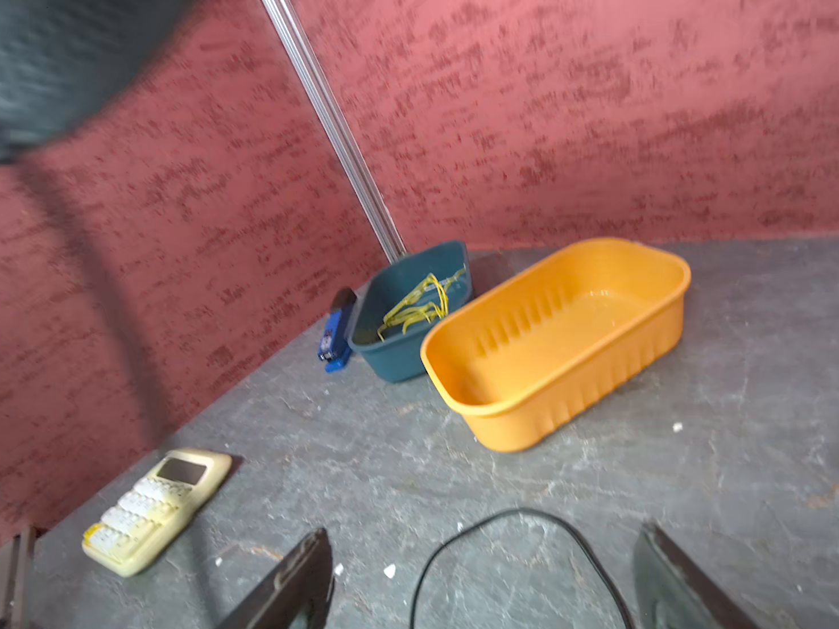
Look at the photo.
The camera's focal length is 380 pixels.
Q: Please say distance from gripper finger tip until the orange tray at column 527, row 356. Measure in centimetres. Leave out the unit.
A: 33.5
